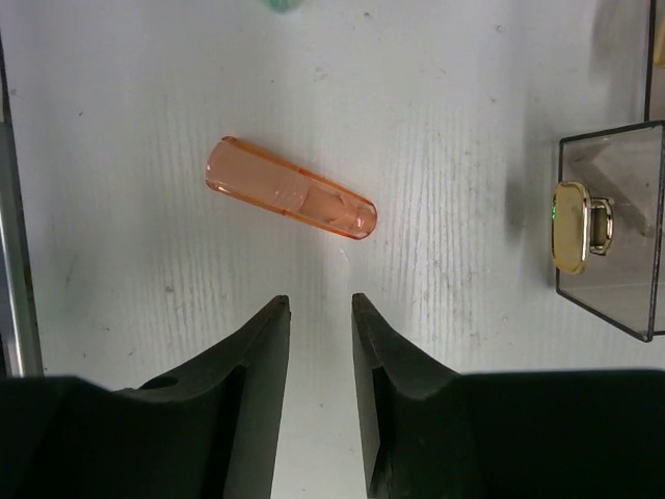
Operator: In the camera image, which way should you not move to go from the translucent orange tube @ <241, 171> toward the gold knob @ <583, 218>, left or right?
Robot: left
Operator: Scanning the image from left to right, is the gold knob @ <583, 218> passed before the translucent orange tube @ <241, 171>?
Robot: no
